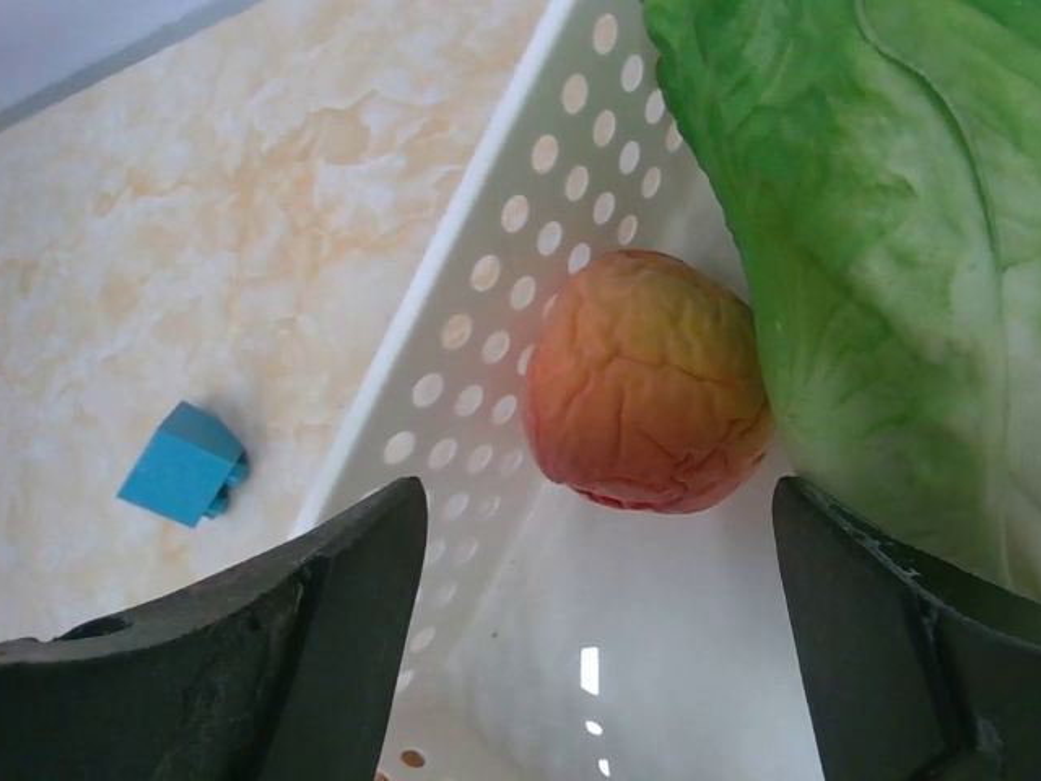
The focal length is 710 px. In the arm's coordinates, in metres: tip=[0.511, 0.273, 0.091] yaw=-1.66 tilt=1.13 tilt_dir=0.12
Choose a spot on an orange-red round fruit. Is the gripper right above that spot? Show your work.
Orange-red round fruit: at (644, 399)
Spot straight below the gripper: (599, 492)
Error right in the picture ≈ 0.014 m
Error up in the picture ≈ 0.016 m
Picture right, in the arm's axes = (cos(yaw), sin(yaw)) = (cos(-1.66), sin(-1.66)) = (-0.089, -0.996)
Picture up, in the arm's axes = (-sin(yaw), cos(yaw)) = (0.996, -0.089)
Move = error right · picture right + error up · picture up = 0.014 · (-0.089, -0.996) + 0.016 · (0.996, -0.089) = (0.015, -0.015) m
Goal = tip + move = (0.511, 0.273) + (0.015, -0.015) = (0.526, 0.258) m
Length of the move = √(0.015² + (-0.015)²) = 0.021 m
Lined up (within 0.02 m)? 0.021 ≥ 0.02, so no
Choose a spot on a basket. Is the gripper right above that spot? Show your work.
Basket: at (601, 666)
Spot straight below the gripper: (599, 492)
Error right in the picture ≈ -0.029 m
Error up in the picture ≈ -0.047 m
Picture right, in the arm's axes = (cos(yaw), sin(yaw)) = (cos(-1.66), sin(-1.66)) = (-0.089, -0.996)
Picture up, in the arm's axes = (-sin(yaw), cos(yaw)) = (0.996, -0.089)
Move = error right · picture right + error up · picture up = -0.029 · (-0.089, -0.996) + (-0.047) · (0.996, -0.089) = (-0.044, 0.033) m
Goal = tip + move = (0.511, 0.273) + (-0.044, 0.033) = (0.467, 0.306) m
Length of the move = √((-0.044)² + 0.033²) = 0.055 m
Lined up (within 0.02 m)? 0.055 ≥ 0.02, so no
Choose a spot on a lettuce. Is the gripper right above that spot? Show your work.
Lettuce: at (1007, 170)
Spot straight below the gripper: (599, 492)
Error right in the picture ≈ 0.077 m
Error up in the picture ≈ 0.036 m
Picture right, in the arm's axes = (cos(yaw), sin(yaw)) = (cos(-1.66), sin(-1.66)) = (-0.089, -0.996)
Picture up, in the arm's axes = (-sin(yaw), cos(yaw)) = (0.996, -0.089)
Move = error right · picture right + error up · picture up = 0.077 · (-0.089, -0.996) + 0.036 · (0.996, -0.089) = (0.029, -0.080) m
Goal = tip + move = (0.511, 0.273) + (0.029, -0.080) = (0.540, 0.193) m
Length of the move = √(0.029² + (-0.080)²) = 0.085 m
Lined up (within 0.02 m)? 0.085 ≥ 0.02, so no
